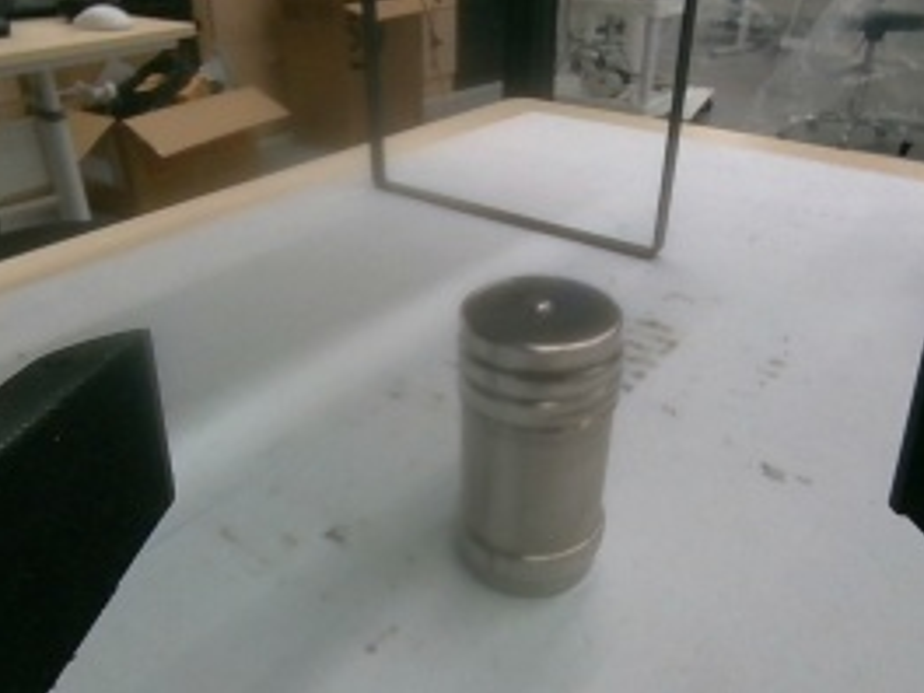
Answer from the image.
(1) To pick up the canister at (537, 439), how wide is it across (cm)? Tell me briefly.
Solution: I'd say 3.6 centimetres.
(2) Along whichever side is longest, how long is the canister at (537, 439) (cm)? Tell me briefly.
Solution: 8.6 centimetres, roughly.
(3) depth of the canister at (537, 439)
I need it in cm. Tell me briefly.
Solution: Close to 18.2 centimetres.
